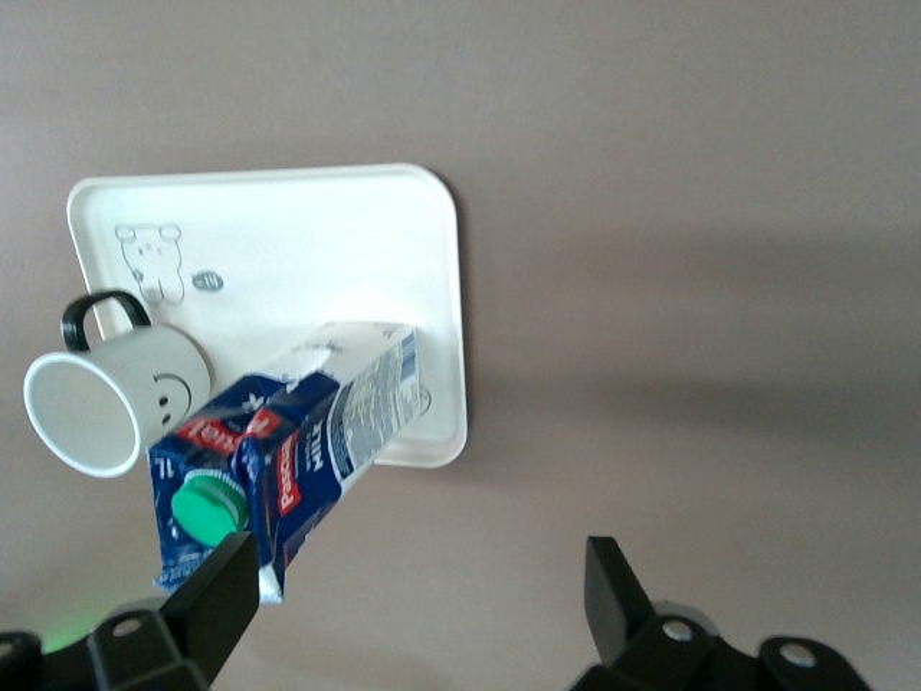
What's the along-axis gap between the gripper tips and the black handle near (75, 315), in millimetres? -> 227 millimetres.
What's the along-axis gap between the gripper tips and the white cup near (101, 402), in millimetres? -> 275 millimetres.
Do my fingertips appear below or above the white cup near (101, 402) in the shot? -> Below.
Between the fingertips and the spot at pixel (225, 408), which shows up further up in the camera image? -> The spot at pixel (225, 408).
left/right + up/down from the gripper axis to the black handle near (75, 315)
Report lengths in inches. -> Left 10.0 inches, up 2.2 inches.
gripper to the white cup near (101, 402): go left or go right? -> Left.
